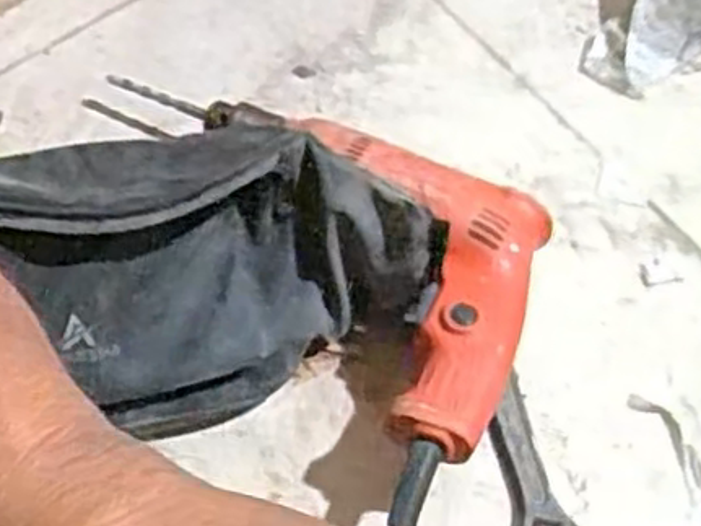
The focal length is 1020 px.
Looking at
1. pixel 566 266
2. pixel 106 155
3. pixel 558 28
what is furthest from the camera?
pixel 558 28

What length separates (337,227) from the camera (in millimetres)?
568

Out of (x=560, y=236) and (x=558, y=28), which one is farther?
(x=558, y=28)

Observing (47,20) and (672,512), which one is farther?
(47,20)

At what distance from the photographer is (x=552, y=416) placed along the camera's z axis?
595 mm

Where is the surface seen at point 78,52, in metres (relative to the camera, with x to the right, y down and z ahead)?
(-0.183, -0.140, 0.695)

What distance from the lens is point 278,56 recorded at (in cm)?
71.2

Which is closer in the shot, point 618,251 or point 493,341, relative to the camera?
point 493,341

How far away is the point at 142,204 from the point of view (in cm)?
52.0

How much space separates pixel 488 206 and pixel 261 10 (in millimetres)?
242

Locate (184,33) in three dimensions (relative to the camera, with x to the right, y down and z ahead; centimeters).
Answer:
(-11.5, -15.4, 71.4)

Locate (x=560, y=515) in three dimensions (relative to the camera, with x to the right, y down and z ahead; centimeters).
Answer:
(11.2, 13.6, 55.1)

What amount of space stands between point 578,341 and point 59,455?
46.7cm

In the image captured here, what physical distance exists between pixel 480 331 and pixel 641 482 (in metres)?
0.123

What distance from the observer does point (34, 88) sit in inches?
26.70

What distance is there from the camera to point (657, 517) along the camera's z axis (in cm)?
55.3

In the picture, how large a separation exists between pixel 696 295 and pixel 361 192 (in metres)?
0.219

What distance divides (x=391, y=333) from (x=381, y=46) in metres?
0.244

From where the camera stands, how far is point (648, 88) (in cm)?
71.2

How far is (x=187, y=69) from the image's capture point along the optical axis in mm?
691

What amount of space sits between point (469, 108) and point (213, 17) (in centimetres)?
18.5

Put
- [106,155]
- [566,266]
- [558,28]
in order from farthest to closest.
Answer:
1. [558,28]
2. [566,266]
3. [106,155]

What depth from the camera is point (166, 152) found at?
54.6cm
